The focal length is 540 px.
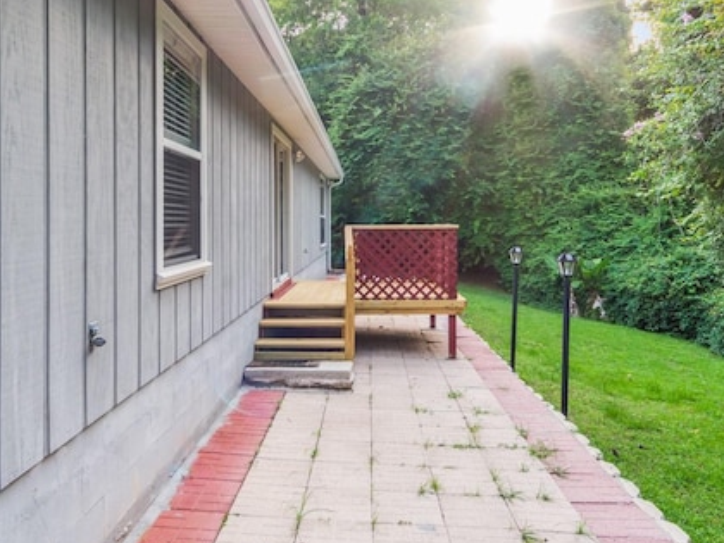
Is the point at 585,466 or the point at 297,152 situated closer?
the point at 585,466

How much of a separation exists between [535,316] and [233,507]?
28.8 feet

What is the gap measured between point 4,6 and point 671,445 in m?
4.94

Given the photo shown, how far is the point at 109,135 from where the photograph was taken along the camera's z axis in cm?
228

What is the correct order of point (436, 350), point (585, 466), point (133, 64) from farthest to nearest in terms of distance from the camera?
point (436, 350) > point (585, 466) > point (133, 64)

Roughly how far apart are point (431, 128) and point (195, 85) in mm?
12490

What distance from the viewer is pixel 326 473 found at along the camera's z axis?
313 centimetres

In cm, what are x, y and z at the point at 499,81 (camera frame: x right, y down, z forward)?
(378, -527, 1486)

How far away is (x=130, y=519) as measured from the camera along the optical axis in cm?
256

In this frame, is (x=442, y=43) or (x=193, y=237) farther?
(x=442, y=43)

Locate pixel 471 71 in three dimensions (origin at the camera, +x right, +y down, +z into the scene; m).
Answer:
(3.06, -5.64, 15.05)

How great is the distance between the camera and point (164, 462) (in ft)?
9.81

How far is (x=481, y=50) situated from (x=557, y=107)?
2919 millimetres

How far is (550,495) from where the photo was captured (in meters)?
2.92

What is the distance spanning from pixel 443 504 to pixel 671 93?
3.59m

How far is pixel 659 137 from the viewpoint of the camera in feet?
14.4

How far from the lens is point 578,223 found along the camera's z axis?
12796mm

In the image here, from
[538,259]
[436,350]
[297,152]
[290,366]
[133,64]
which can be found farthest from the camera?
[538,259]

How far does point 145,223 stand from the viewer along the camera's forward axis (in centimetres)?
265

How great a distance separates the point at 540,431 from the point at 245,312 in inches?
101

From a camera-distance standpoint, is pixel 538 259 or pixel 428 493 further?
pixel 538 259

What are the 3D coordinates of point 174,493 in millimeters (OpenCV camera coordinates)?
(-978, 1153, 2869)

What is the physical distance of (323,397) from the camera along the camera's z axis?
452 centimetres
